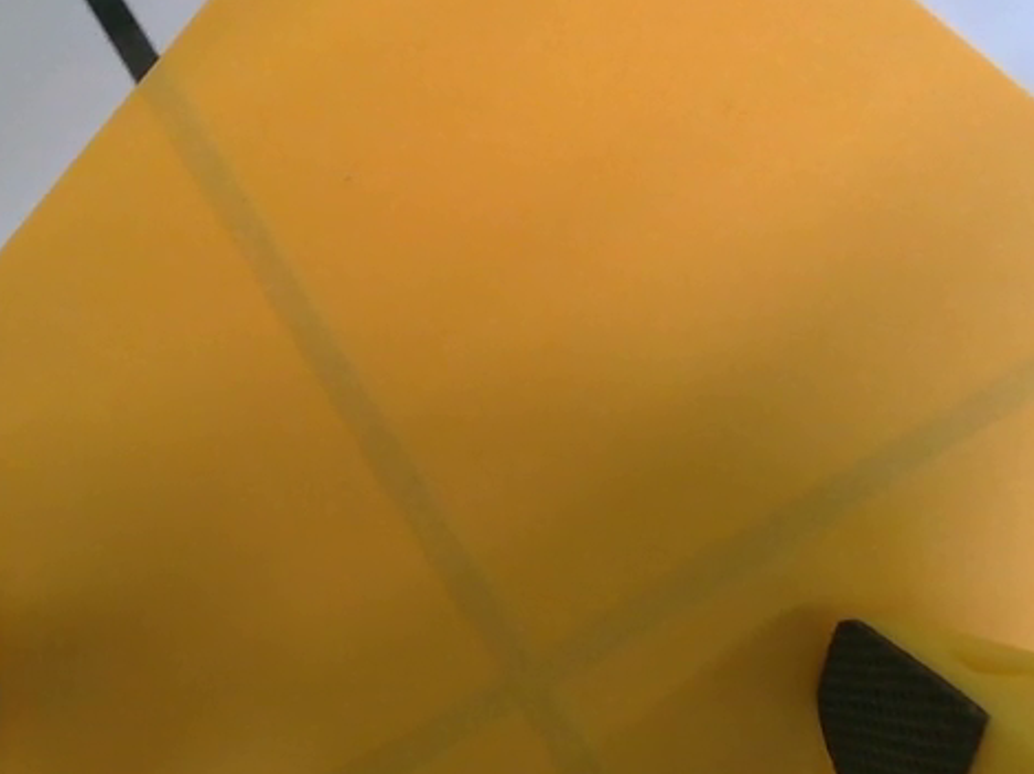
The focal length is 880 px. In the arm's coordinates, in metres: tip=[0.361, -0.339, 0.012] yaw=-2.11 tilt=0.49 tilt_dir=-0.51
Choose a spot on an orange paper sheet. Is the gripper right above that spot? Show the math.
Orange paper sheet: at (563, 303)
Where the gripper would land: (403, 648)
Error right in the image ≈ 0.018 m
Error up in the image ≈ 0.038 m
Image right, in the arm's axes = (cos(yaw), sin(yaw)) = (cos(-2.11), sin(-2.11)) = (-0.513, -0.858)
Image up, in the arm's axes = (-sin(yaw), cos(yaw)) = (0.858, -0.513)
Move = error right × image right + error up × image up = 0.018 × (-0.513, -0.858) + 0.038 × (0.858, -0.513) = (0.023, -0.035) m
Target = tip + move = (0.361, -0.339) + (0.023, -0.035) = (0.384, -0.374) m
Length of the move = √(0.023² + (-0.035)²) = 0.042 m
Lined up (within 0.02 m)? 0.042 ≥ 0.02, so no
